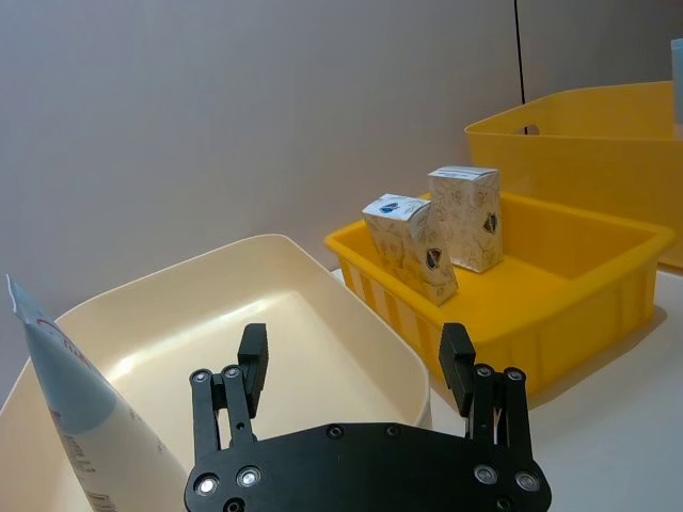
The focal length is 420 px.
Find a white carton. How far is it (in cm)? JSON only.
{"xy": [465, 192], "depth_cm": 39.7}
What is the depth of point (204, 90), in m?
0.41
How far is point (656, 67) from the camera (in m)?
0.65
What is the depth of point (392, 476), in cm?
11.0
